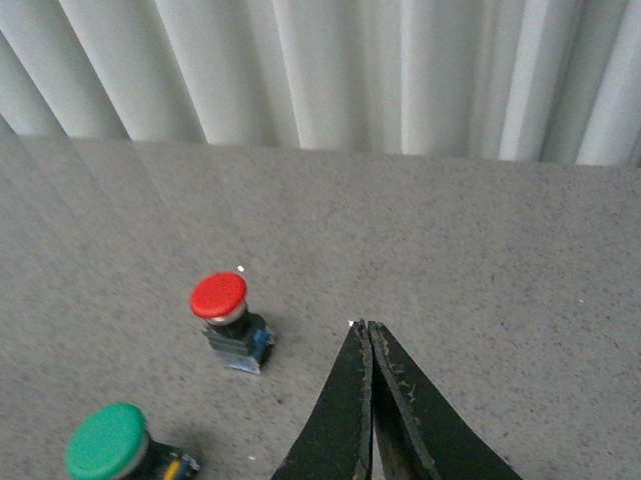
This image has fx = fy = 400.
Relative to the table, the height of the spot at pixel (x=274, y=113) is 29 millimetres.
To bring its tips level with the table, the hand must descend 178 millimetres.
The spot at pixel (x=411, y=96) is 73 millimetres above the table.
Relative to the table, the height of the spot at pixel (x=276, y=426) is 0 millimetres.
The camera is 262 millimetres above the table.
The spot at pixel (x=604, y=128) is 37 millimetres above the table.
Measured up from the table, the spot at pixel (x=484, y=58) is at 98 millimetres.
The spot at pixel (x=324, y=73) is 96 millimetres above the table.
